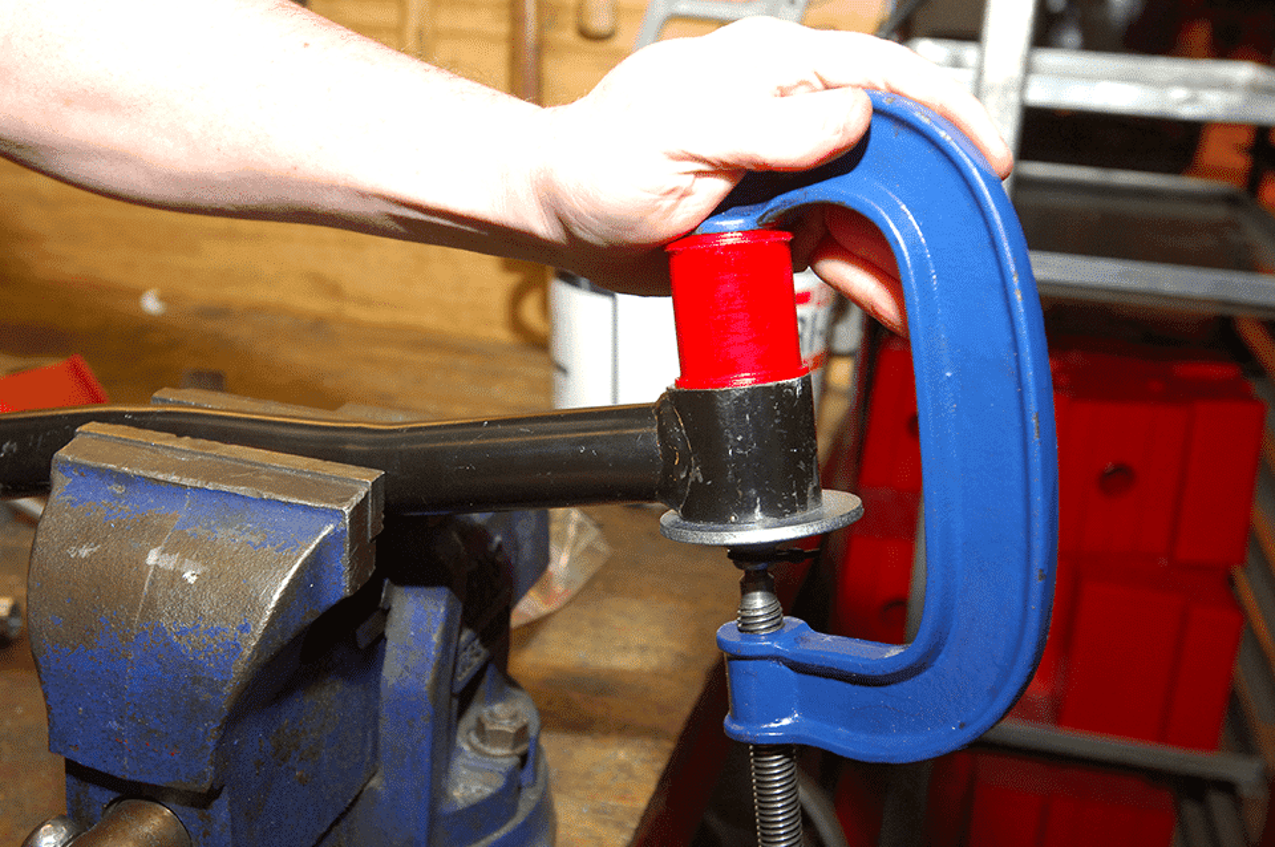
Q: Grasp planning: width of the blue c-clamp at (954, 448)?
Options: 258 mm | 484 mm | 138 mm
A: 138 mm
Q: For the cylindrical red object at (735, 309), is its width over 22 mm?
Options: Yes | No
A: Yes
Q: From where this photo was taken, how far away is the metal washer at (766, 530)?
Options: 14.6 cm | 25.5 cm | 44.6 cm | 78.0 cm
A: 44.6 cm
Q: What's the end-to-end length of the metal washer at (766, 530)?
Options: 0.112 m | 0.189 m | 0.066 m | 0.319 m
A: 0.066 m
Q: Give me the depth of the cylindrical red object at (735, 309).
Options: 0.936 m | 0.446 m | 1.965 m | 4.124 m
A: 0.446 m
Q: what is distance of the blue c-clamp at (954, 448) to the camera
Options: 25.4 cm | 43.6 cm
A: 43.6 cm
